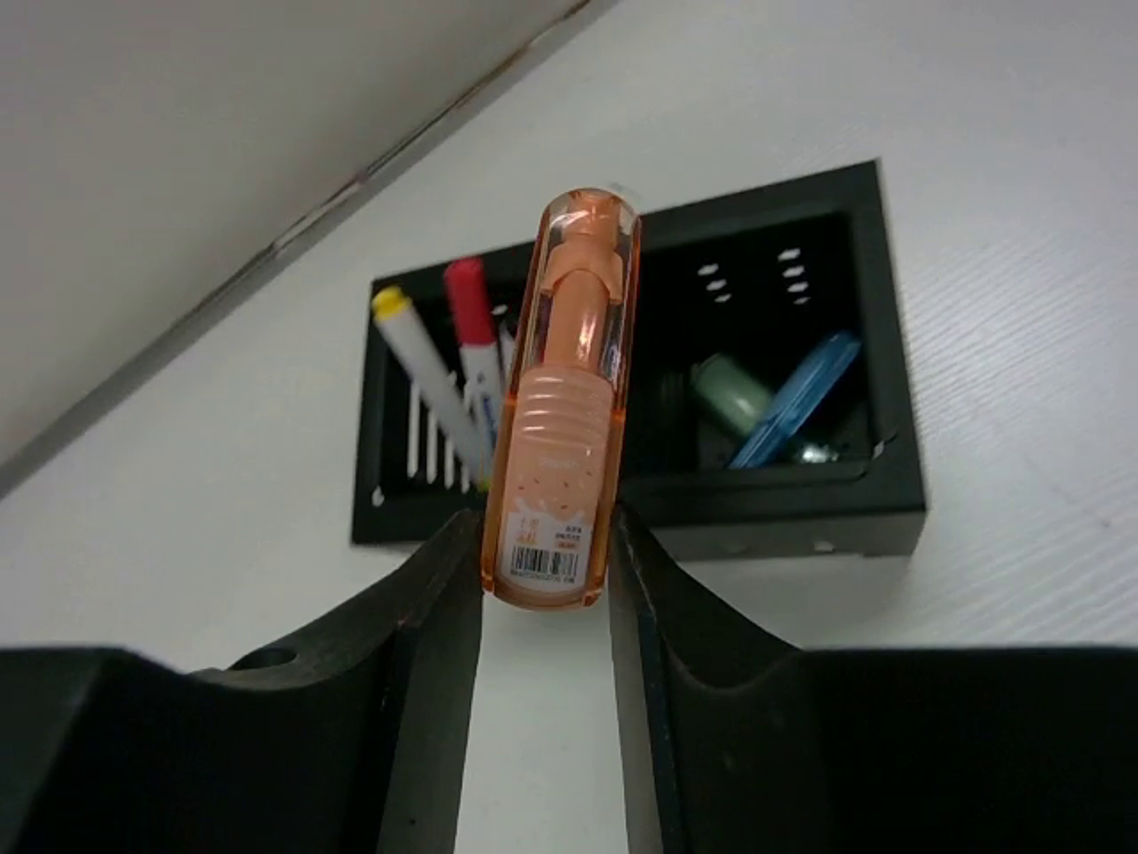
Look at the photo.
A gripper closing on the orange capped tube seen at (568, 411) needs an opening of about 0.024 m.
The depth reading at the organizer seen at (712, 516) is 0.199 m.
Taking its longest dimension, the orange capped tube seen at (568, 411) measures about 0.085 m.
